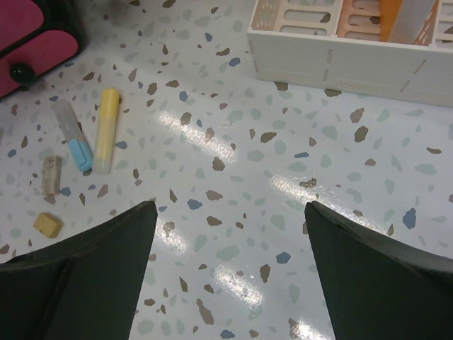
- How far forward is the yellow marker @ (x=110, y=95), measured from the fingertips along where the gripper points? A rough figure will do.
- ~0.24 m
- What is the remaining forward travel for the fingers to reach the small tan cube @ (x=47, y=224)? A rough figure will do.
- ~0.10 m
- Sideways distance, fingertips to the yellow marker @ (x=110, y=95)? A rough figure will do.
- 0.16 m to the left
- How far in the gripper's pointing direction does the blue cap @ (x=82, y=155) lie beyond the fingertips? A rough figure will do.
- ~0.17 m
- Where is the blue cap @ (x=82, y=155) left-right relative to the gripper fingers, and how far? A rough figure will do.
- 0.20 m to the left
